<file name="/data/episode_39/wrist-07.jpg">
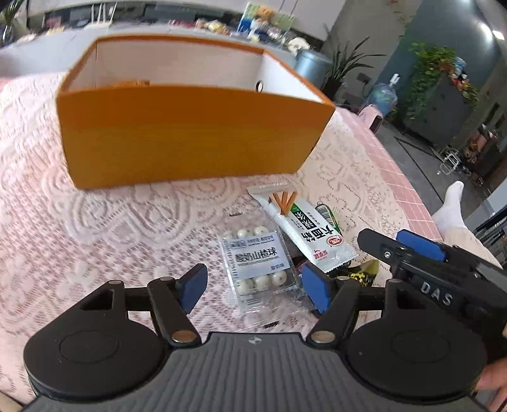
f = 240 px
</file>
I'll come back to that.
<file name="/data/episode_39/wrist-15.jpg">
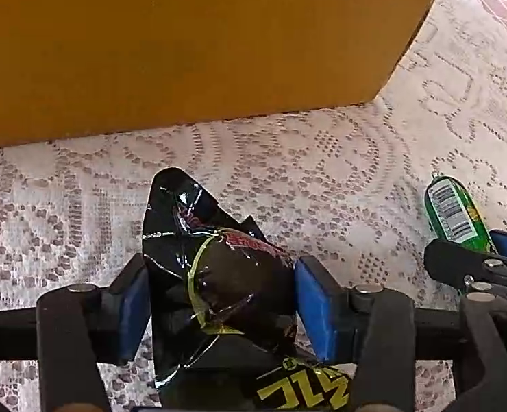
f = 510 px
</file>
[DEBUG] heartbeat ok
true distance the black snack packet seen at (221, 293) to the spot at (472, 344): 3 in
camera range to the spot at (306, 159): 10 in
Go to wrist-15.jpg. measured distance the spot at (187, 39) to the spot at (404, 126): 6 in
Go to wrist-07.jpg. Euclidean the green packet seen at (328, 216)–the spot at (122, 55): 15 in
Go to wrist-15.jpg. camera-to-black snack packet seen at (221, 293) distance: 5 in
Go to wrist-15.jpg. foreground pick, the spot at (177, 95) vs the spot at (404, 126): the spot at (177, 95)
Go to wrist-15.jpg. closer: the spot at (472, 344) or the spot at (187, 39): the spot at (472, 344)
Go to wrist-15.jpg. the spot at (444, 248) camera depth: 8 in
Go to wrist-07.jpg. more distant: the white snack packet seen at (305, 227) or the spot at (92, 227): the white snack packet seen at (305, 227)
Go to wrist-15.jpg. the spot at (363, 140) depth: 11 in
